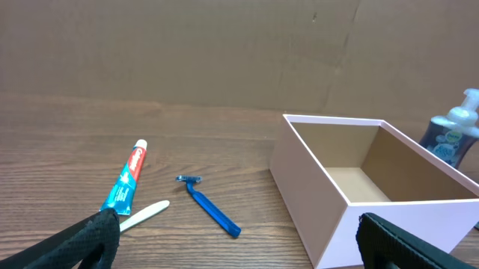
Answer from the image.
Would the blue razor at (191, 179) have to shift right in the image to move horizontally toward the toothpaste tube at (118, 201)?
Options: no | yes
no

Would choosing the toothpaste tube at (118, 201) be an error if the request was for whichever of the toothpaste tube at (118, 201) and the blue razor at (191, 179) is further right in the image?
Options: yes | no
yes

